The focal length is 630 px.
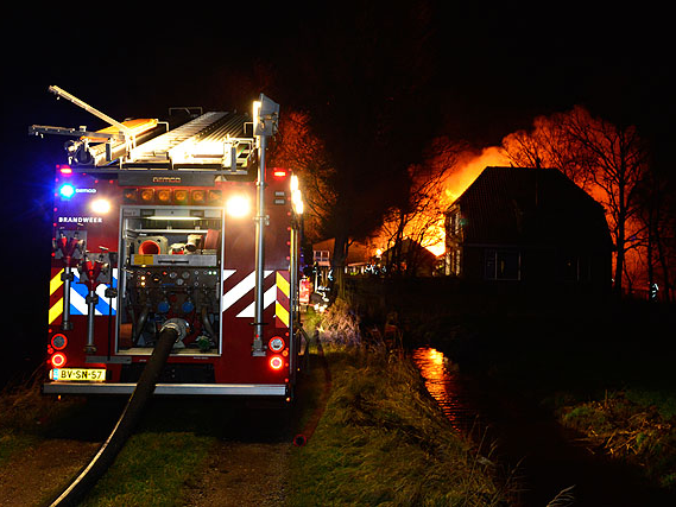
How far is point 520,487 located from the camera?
685cm

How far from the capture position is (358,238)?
28.7 metres

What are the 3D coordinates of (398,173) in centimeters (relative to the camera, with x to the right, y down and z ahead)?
(253, -332, 2628)

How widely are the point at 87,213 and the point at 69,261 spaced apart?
58cm

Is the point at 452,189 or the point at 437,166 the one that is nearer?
the point at 437,166

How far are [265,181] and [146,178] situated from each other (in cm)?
134

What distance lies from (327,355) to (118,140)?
742 centimetres

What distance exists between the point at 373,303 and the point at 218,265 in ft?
65.5

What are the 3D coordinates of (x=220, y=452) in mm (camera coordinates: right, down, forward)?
(-1267, 2151, 6817)

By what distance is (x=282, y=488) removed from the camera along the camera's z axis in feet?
18.9

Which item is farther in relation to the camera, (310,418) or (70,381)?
(310,418)

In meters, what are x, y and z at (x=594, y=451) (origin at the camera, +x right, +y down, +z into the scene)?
(3.40, 2.63, 8.33)

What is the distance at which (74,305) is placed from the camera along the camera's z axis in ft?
23.4

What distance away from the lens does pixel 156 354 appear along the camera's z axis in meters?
6.77

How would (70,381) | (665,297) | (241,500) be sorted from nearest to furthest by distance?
(241,500) → (70,381) → (665,297)

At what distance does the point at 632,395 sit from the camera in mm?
9516

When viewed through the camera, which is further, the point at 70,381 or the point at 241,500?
the point at 70,381

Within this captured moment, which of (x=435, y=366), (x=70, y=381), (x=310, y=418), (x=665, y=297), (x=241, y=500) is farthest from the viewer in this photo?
(x=665, y=297)

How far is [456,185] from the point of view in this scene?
1903 inches

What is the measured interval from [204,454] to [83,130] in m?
3.93

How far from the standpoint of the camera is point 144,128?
8.61 metres

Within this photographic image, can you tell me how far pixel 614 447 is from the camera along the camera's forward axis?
8268mm

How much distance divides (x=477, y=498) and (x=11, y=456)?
4657 mm
